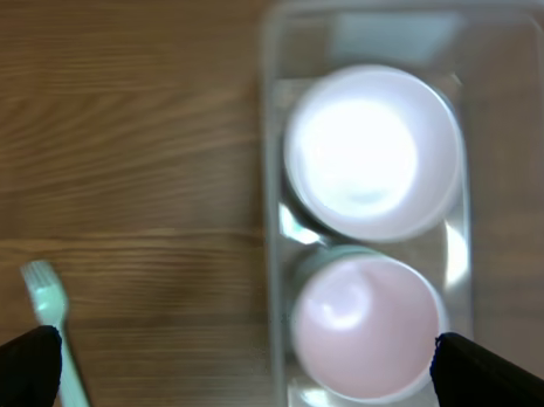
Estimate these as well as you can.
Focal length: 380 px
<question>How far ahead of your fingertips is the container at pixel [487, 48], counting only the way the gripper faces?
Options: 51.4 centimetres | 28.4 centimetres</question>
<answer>28.4 centimetres</answer>
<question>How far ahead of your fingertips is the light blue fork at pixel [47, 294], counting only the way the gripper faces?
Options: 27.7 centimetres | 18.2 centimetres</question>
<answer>18.2 centimetres</answer>
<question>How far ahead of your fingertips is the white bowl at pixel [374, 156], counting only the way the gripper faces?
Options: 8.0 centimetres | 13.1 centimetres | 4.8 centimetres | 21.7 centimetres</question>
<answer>21.7 centimetres</answer>
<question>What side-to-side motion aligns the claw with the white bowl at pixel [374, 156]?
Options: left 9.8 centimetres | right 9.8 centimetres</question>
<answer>right 9.8 centimetres</answer>
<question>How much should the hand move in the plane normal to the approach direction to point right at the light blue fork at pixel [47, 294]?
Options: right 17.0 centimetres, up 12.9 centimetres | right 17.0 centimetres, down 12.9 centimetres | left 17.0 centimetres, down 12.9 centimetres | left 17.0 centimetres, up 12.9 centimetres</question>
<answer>left 17.0 centimetres, down 12.9 centimetres</answer>
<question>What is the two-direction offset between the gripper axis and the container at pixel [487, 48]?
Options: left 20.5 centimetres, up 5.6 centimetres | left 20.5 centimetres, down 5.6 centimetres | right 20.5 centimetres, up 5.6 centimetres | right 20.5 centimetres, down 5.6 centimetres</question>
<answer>right 20.5 centimetres, up 5.6 centimetres</answer>
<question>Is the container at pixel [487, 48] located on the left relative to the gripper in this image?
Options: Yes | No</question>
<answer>No</answer>
